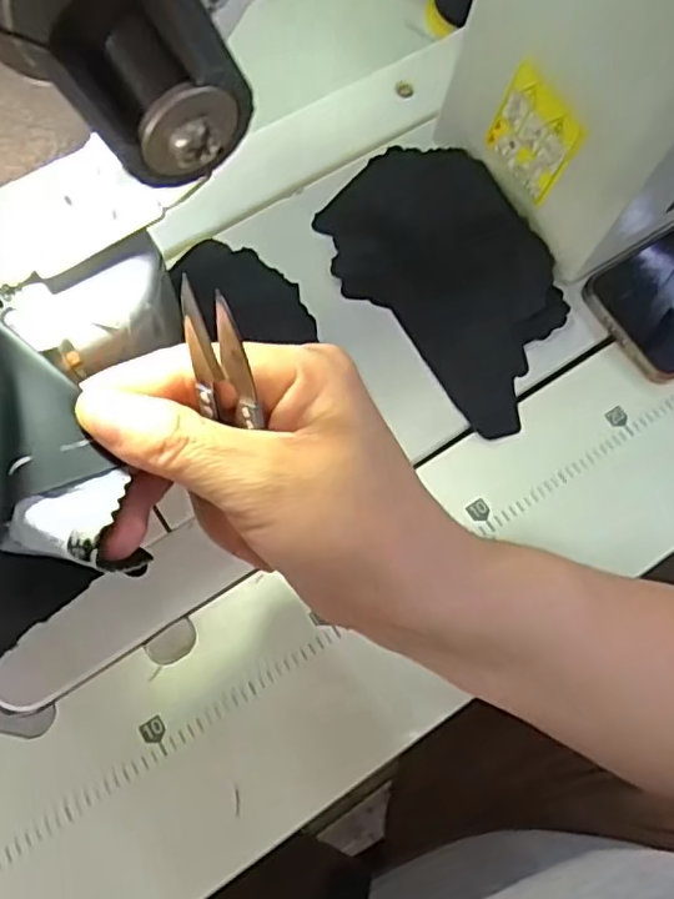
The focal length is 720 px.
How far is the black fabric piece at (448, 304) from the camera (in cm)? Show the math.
Edges: (314, 215), (519, 427)
Physical size ≈ 17.0 cm
Apparent size = √((519 − 314)² + (427 − 215)²) = 295 px
Distance = focal length × physical size ÷ apparent size = 720 × 17.0 ÷ 295 = 41.5 cm
